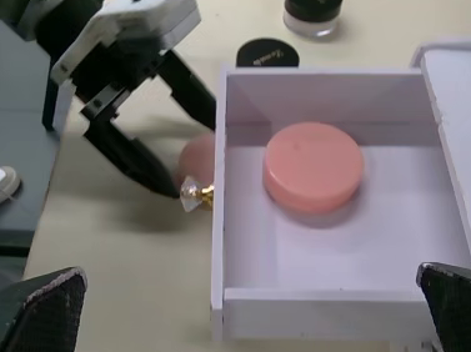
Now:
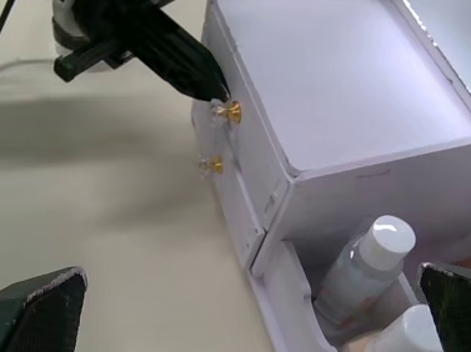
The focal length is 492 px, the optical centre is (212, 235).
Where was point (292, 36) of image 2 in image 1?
out of view
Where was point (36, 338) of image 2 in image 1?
on the gripper
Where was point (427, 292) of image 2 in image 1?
on the gripper
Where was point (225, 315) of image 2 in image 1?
out of view
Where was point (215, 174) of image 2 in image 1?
hidden
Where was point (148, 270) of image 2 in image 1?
[282, 346]
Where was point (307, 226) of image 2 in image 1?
out of view
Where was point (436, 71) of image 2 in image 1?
out of view
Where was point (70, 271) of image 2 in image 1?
on the gripper
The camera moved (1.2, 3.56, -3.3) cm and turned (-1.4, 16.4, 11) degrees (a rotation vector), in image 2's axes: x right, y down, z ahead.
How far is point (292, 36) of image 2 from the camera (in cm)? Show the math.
Match in image 1: out of view, so can't triangulate
Depth by eye ≈ 30.2 cm
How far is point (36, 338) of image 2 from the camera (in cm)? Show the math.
Match in image 1: it moves with the camera, so can't triangulate
Depth by eye ≈ 7.4 cm
